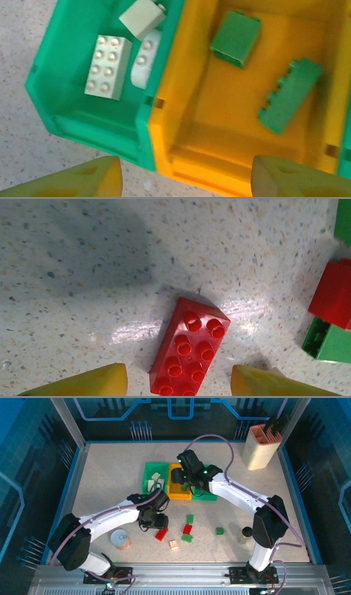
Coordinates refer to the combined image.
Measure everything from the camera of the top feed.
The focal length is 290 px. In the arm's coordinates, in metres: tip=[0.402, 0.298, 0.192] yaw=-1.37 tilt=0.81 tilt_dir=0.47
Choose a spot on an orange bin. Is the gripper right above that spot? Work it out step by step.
Orange bin: at (239, 135)
Going straight down, the gripper lands at: (235, 161)
Offset right in the image ≈ 0.002 m
Offset up in the image ≈ 0.022 m
Image right, in the arm's axes = (cos(yaw), sin(yaw)) = (cos(-1.37), sin(-1.37)) = (0.199, -0.980)
Image up, in the arm's axes = (-sin(yaw), cos(yaw)) = (0.980, 0.199)
Move = offset right × image right + offset up × image up = 0.002 × (0.199, -0.980) + 0.022 × (0.980, 0.199) = (0.022, 0.002) m
Goal = tip + move = (0.402, 0.298) + (0.022, 0.002) = (0.424, 0.300) m
Length of the move = √(0.022² + 0.002²) = 0.022 m
Lined up (within 0.02 m)? 0.022 ≥ 0.02, so no
